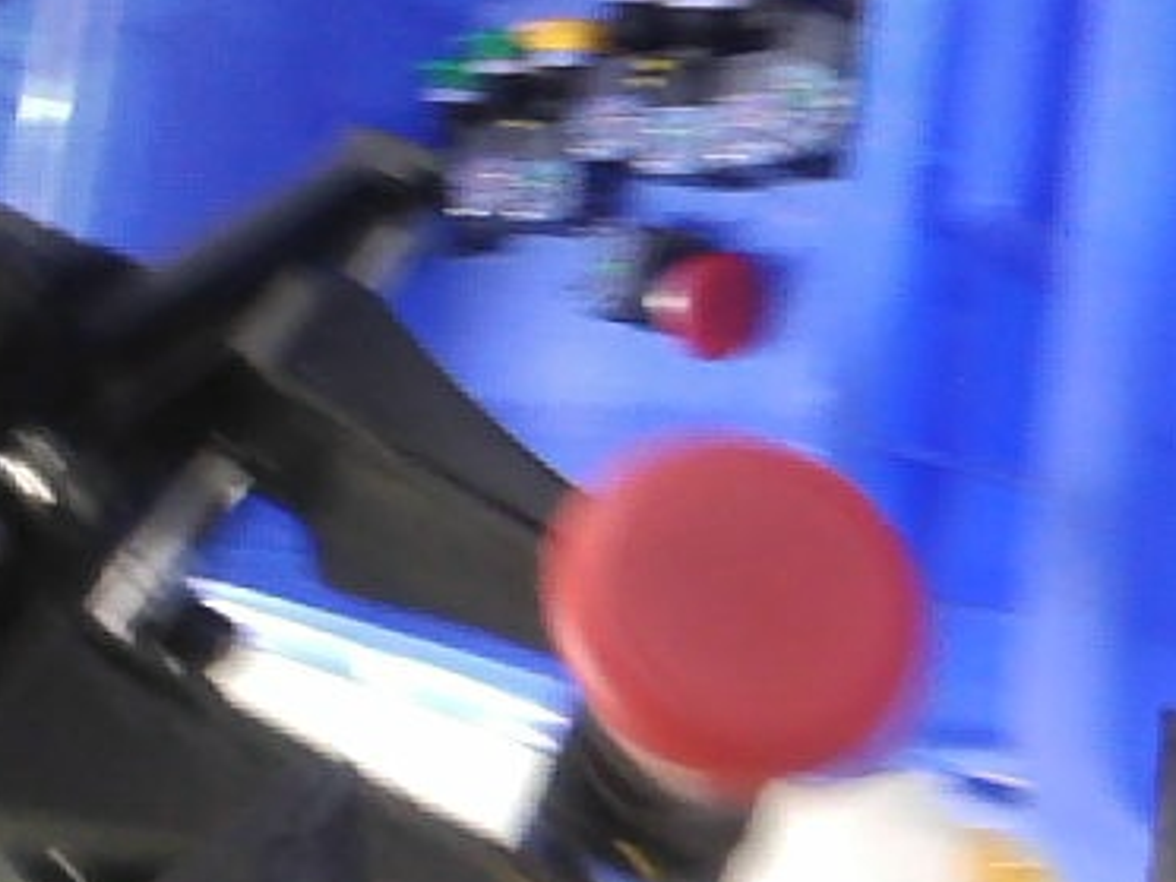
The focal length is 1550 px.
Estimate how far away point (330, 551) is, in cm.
23.1
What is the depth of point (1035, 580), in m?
0.231
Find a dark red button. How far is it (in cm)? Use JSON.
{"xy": [731, 599], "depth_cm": 14.4}
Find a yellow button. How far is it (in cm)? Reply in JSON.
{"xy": [564, 33], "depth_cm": 59.0}
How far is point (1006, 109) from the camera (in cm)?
28.0
